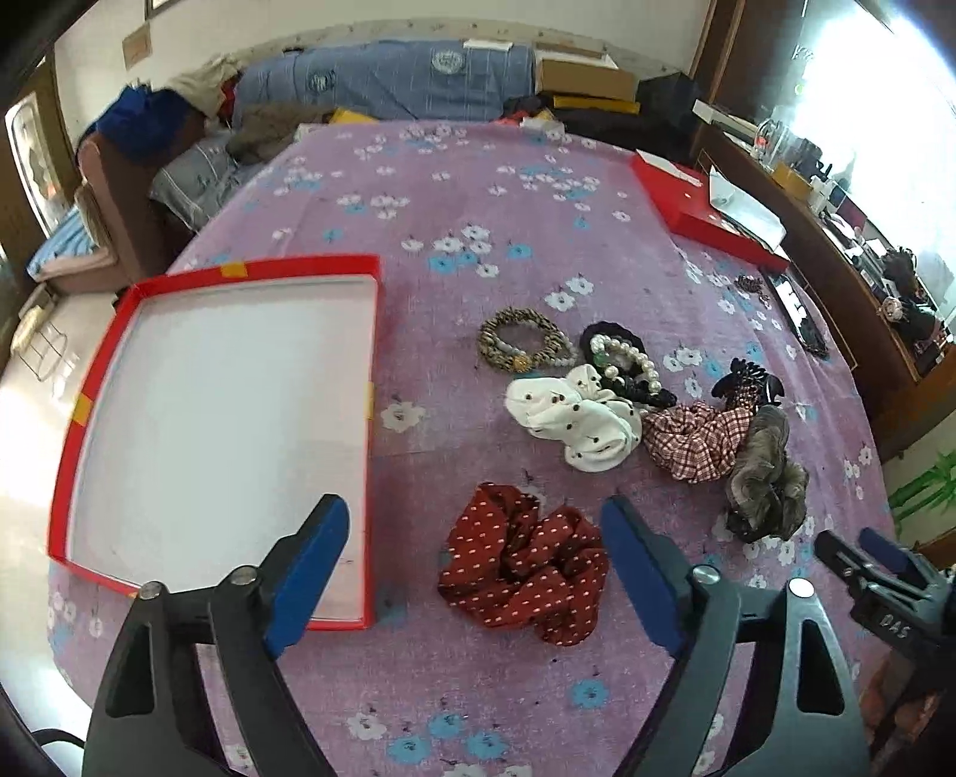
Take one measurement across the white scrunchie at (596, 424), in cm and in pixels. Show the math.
Actual size ≈ 6.7 cm
Edge pixels: (538, 378), (624, 459)
Size in pixels = √((624 − 538)² + (459 − 378)²) = 118 px
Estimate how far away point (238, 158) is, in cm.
112.5
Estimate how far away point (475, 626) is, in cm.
17.5
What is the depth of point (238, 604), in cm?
5.5
